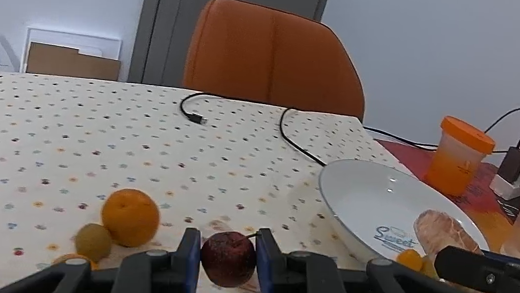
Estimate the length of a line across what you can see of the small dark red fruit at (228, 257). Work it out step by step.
Real size: about 2.1 cm
Opposite edges: (228, 231), (228, 287)
Apparent size = 287 - 231 = 56 px
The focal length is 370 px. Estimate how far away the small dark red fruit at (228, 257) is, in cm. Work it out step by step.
Depth = focal length * real size / apparent size = 370 * 2.1 / 56 = 13.9 cm
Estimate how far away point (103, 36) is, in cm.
158.3
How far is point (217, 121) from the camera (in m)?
0.51
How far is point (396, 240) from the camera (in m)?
0.34
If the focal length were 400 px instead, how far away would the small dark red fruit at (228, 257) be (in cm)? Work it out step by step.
Depth = focal length * real size / apparent size = 400 * 2.1 / 56 = 15.0 cm
